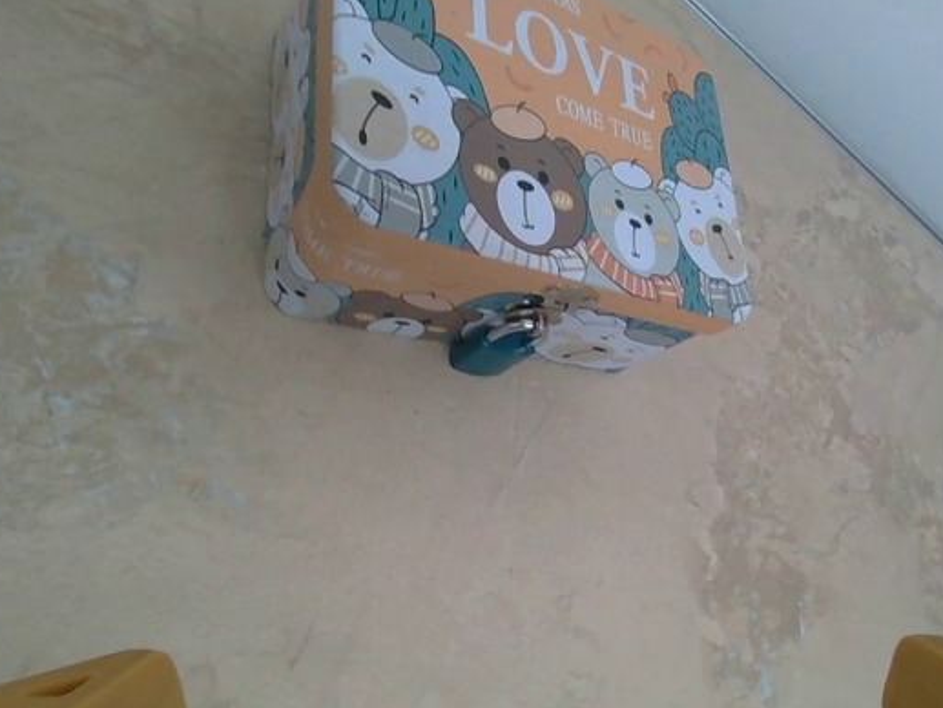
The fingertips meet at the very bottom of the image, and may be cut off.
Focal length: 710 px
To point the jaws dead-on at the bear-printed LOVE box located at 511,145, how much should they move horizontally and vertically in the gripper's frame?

left: 0.5 cm, up: 5.0 cm

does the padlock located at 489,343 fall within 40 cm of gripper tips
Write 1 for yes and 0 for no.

1

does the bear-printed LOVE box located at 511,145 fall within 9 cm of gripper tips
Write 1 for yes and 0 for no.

0

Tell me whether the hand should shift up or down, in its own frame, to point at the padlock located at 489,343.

down

